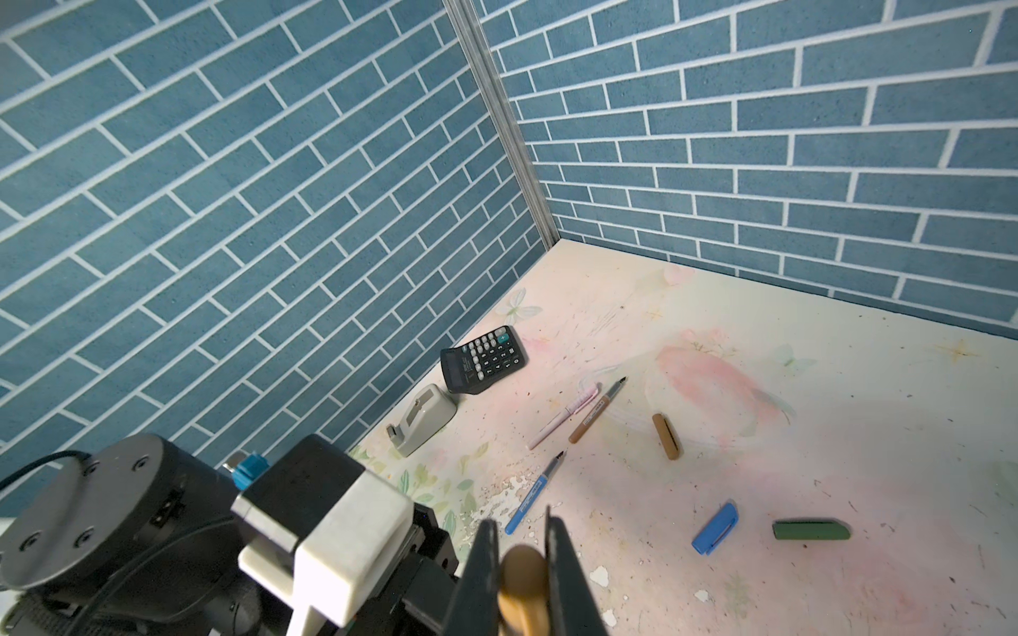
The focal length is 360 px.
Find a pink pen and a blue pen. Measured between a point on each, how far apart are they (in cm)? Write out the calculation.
Pink pen: at (588, 396), depth ≈ 54.6 cm
Blue pen: at (546, 475), depth ≈ 48.9 cm
Gap across the image ≈ 11.5 cm
Depth gap = 54.6 − 48.9 = 5.7 cm
Distance = √(gap across the image² + depth gap²) = √(11.5² + 5.7²) = 12.8 cm
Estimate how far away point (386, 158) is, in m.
0.627
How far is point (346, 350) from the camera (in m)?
0.686
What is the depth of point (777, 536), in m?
0.351
